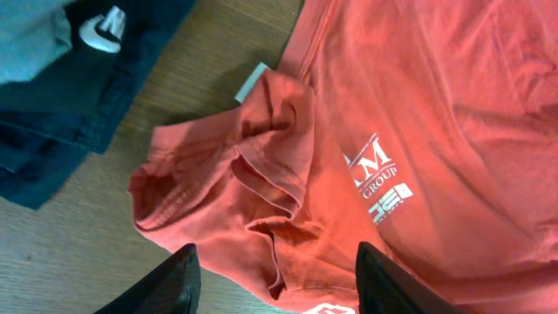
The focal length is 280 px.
<question>Quick check: is the end effector to the left of the grey garment at pixel x=36, y=30? (yes/no)</question>
<answer>No.</answer>
<question>The logo at pixel x=111, y=23: move left or right to align with the gripper?</question>
<answer>right</answer>
